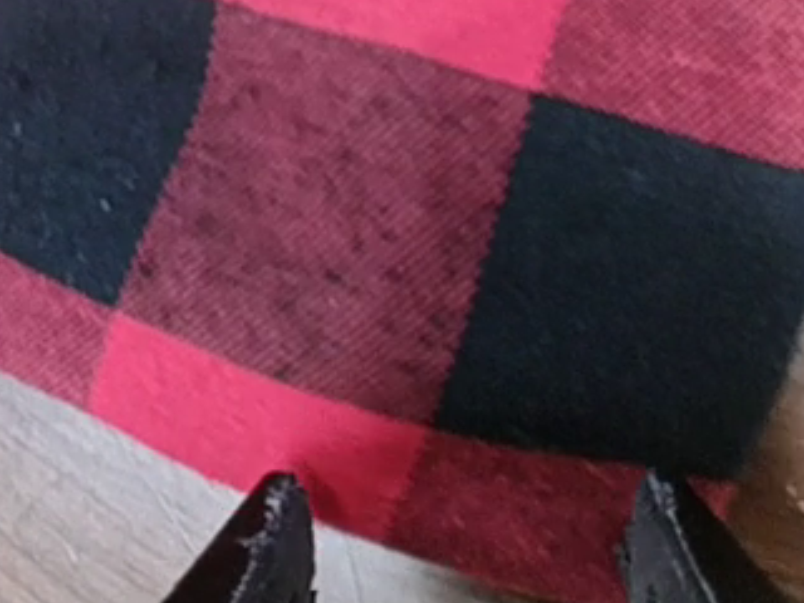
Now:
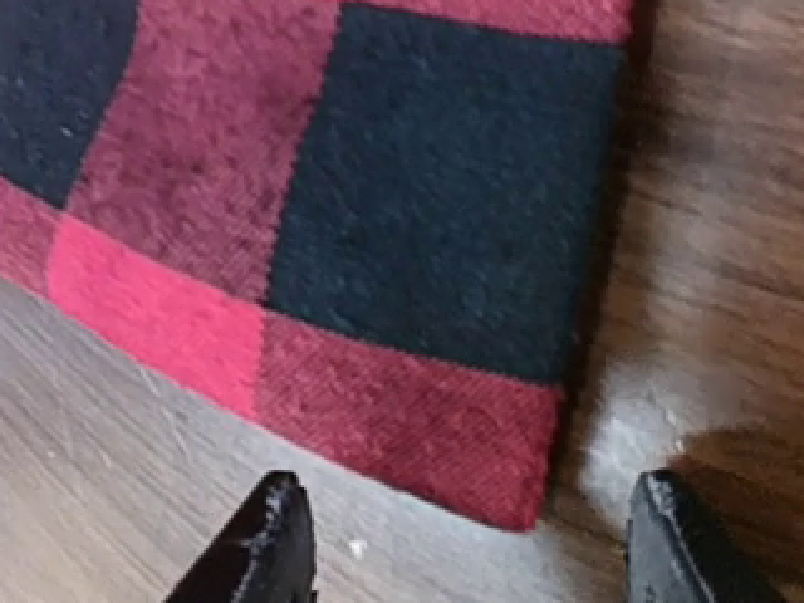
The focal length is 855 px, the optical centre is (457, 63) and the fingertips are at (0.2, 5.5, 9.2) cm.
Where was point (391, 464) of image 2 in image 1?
[550, 562]
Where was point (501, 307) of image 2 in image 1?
[700, 420]
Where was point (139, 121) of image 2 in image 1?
[221, 203]
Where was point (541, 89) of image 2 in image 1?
[775, 219]
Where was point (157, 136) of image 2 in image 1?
[254, 226]
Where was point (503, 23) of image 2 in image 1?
[739, 147]
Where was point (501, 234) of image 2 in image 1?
[712, 354]
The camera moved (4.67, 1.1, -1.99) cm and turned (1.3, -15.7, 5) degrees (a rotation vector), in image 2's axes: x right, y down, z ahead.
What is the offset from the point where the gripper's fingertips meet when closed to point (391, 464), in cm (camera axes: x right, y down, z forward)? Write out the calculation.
Same point in image 1: (550, 562)
Lens distortion: large, but it has little effect on this depth
With the camera's turn undone = (550, 562) rotated by (-1.3, 15.7, -5) degrees = (854, 608)
Parallax in x = 854 - 391 = 463 px
Pixels from centre = 854 - 457 = 397 px
Depth = (focal length * move right - pixels from centre * move ahead) / parallax = (855 * 4.67 - 397 * (-1.99)) / 463 = (3992.85 - (-790.03)) / 463 = 4782.88 / 463 = 10.3 cm
Right of the camera ~ -0.9 cm
Down from the camera ~ 5.2 cm
From the fingertips = (right, down, depth) - fingertips = (-0.9, 5.2, 10.3) - (0.2, 5.5, 9.2) = (-1.1, -0.3, 1.1) cm
Would closing now pinch that exact spot? maybe
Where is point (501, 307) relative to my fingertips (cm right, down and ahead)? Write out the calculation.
Same point in image 1: (700, 420)
Lens distortion: large, but it has little effect on this depth
With the camera's turn undone = (700, 420) rotated by (-1.3, 15.7, -5) degrees = (1024, 456)
Parallax in x = 1024 - 501 = 523 px
Pixels from centre = 1024 - 457 = 567 px
Depth = (focal length * move right - pixels from centre * move ahead) / parallax = (855 * 4.67 - 567 * (-1.99)) / 523 = (3992.85 - (-1128.33)) / 523 = 5121.18 / 523 = 9.8 cm
Right of the camera = (x - centre x) * depth / focal length = (501 - 457) * 9.8 / 855 = 0.5 cm
Down from the camera = (y - centre y) * depth / focal length = (307 - 63) * 9.8 / 855 = 2.8 cm
From the fingertips = (right, down, depth) - fingertips = (0.5, 2.8, 9.8) - (0.2, 5.5, 9.2) = (0.3, -2.7, 0.6) cm
Would closing now pinch that exact spot? no
